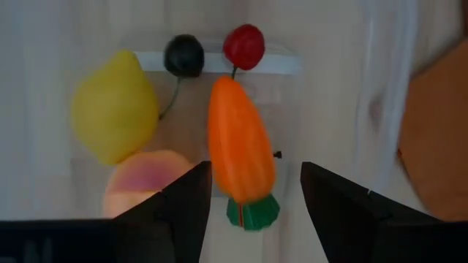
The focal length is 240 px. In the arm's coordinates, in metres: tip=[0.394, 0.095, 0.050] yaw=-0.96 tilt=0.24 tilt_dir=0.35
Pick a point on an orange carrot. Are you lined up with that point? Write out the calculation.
Orange carrot: pixel (238, 135)
Going straight down, the gripper lands at: (254, 168)
Error right in the image ~ -0.008 m
Error up in the image ~ 0.018 m
Image right, in the arm's axes = (cos(yaw), sin(yaw)) = (cos(-0.96), sin(-0.96)) = (0.574, -0.819)
Image up, in the arm's axes = (-sin(yaw), cos(yaw)) = (0.819, 0.574)
Move = error right * image right + error up * image up = -0.008 * (0.574, -0.819) + 0.018 * (0.819, 0.574) = (0.010, 0.017) m
Goal = tip + move = (0.394, 0.095) + (0.010, 0.017) = (0.404, 0.112) m
Distance to move = sqrt(0.010**2 + 0.017**2) = 0.01972 m
Lined up (within 0.02 m)? 0.01972 < 0.02, so yes
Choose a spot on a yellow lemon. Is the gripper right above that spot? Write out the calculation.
Yellow lemon: pixel (113, 106)
Going straight down, the gripper lands at: (254, 168)
Error right in the image ~ -0.068 m
Error up in the image ~ 0.033 m
Image right, in the arm's axes = (cos(yaw), sin(yaw)) = (cos(-0.96), sin(-0.96)) = (0.574, -0.819)
Image up, in the arm's axes = (-sin(yaw), cos(yaw)) = (0.819, 0.574)
Move = error right * image right + error up * image up = -0.068 * (0.574, -0.819) + 0.033 * (0.819, 0.574) = (-0.012, 0.075) m
Goal = tip + move = (0.394, 0.095) + (-0.012, 0.075) = (0.382, 0.170) m
Distance to move = sqrt((-0.012)**2 + 0.075**2) = 0.076 m
Lined up (within 0.02 m)? 0.076 >= 0.02, so no
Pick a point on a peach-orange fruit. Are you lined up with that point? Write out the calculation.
Peach-orange fruit: pixel (143, 179)
Going straight down, the gripper lands at: (254, 168)
Error right in the image ~ -0.057 m
Error up in the image ~ -0.004 m
Image right, in the arm's axes = (cos(yaw), sin(yaw)) = (cos(-0.96), sin(-0.96)) = (0.574, -0.819)
Image up, in the arm's axes = (-sin(yaw), cos(yaw)) = (0.819, 0.574)
Move = error right * image right + error up * image up = -0.057 * (0.574, -0.819) + (-0.004) * (0.819, 0.574) = (-0.036, 0.044) m
Goal = tip + move = (0.394, 0.095) + (-0.036, 0.044) = (0.358, 0.139) m
Distance to move = sqrt((-0.036)**2 + 0.044**2) = 0.057 m
Lined up (within 0.02 m)? 0.057 >= 0.02, so no
